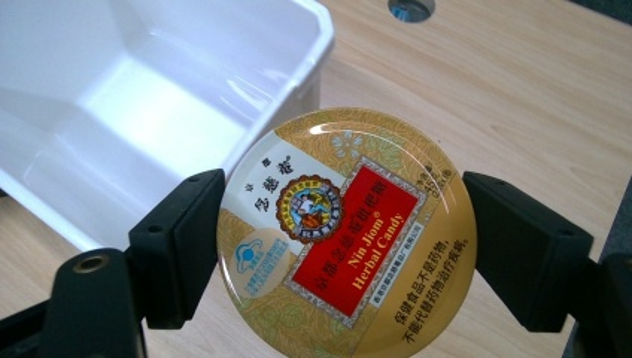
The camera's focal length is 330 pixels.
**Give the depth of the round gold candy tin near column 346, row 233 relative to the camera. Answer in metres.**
approx. 0.078 metres

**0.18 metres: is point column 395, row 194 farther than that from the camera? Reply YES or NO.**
NO

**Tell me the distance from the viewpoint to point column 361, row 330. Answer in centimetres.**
approx. 7.6 centimetres

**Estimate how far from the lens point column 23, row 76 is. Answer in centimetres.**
approx. 26.1 centimetres

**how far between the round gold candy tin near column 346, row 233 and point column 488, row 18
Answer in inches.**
approx. 13.9 inches

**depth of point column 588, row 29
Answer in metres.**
approx. 0.321 metres

